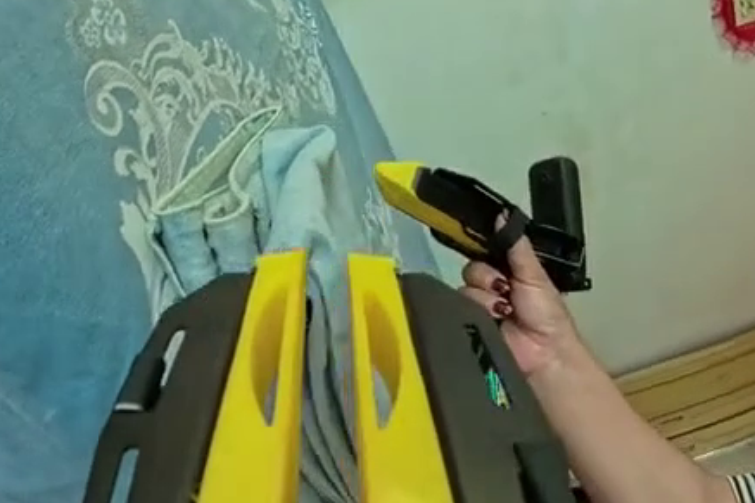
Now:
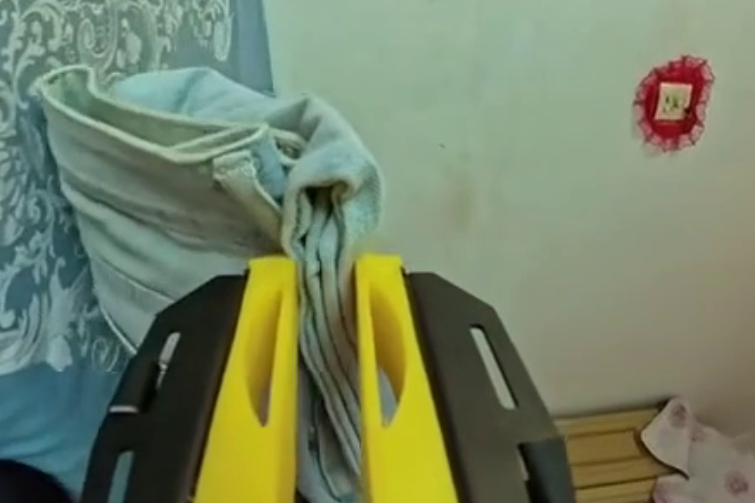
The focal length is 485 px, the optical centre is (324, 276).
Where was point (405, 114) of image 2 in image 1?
[504, 98]
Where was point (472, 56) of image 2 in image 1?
[550, 23]
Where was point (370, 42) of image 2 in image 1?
[451, 41]
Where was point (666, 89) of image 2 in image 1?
out of view
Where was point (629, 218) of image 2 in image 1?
[740, 129]
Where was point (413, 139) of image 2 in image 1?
[519, 118]
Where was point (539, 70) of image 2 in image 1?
[616, 15]
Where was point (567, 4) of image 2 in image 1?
out of view
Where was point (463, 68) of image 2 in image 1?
[545, 37]
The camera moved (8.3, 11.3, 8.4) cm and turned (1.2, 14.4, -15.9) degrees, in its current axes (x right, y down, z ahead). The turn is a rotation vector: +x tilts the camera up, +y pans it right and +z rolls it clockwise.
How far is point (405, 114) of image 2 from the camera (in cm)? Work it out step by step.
Same point in image 1: (504, 98)
Lens distortion: too large to triangulate
Depth ≈ 162.5 cm
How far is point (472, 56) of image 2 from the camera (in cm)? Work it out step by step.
Same point in image 1: (550, 23)
Lens distortion: too large to triangulate
Depth ≈ 147.3 cm
